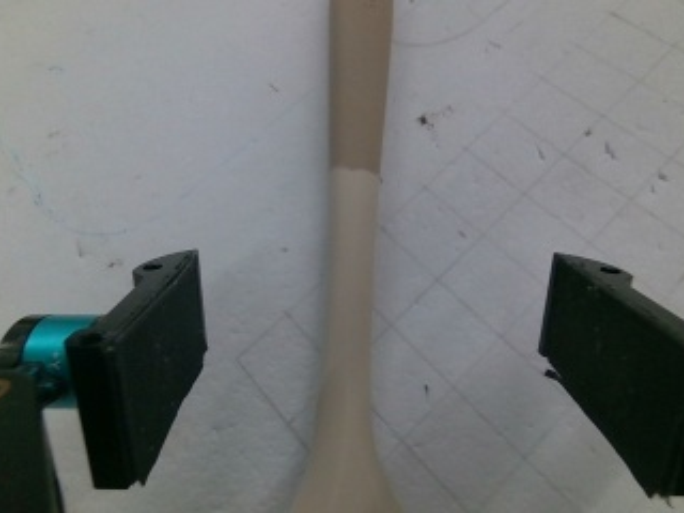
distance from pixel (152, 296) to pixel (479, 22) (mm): 158
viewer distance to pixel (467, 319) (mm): 132
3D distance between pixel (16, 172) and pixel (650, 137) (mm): 221
